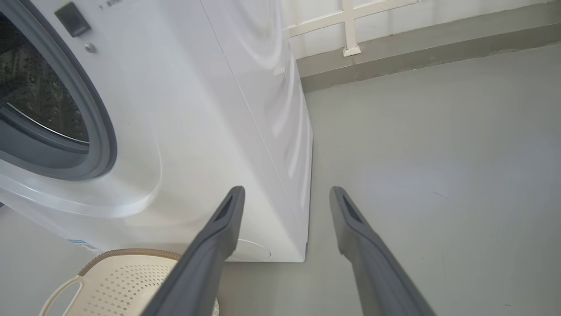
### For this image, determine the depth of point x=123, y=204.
0.349 m

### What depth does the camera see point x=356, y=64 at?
0.802 m

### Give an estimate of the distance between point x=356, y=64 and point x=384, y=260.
0.867 m

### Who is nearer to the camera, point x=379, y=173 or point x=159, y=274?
point x=159, y=274

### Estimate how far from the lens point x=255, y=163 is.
0.242 m

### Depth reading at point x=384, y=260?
0.063 m

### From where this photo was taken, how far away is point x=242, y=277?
0.431 m

